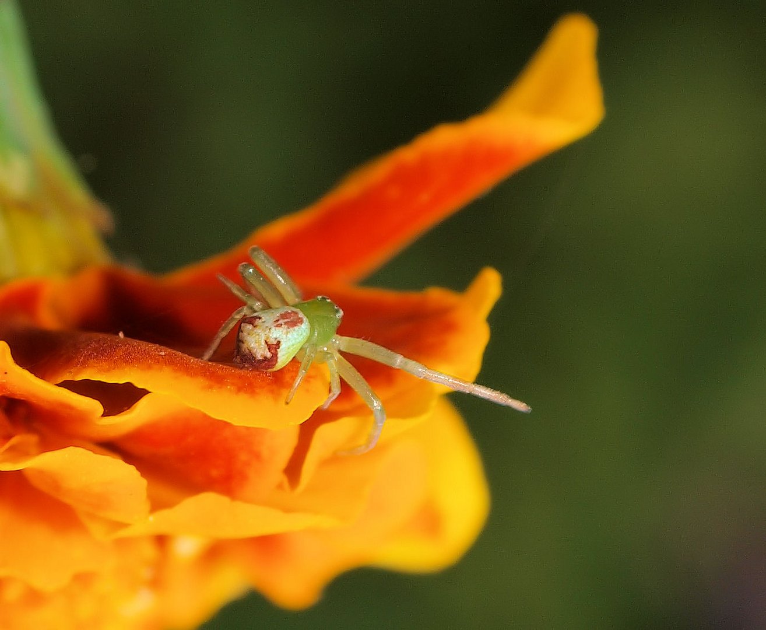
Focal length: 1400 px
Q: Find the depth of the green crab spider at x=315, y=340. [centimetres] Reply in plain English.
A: The depth of the green crab spider at x=315, y=340 is 5.0 centimeters.
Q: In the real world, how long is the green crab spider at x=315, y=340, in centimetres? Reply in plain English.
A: The real-world length of the green crab spider at x=315, y=340 comes to approximately 1.2 centimeters.
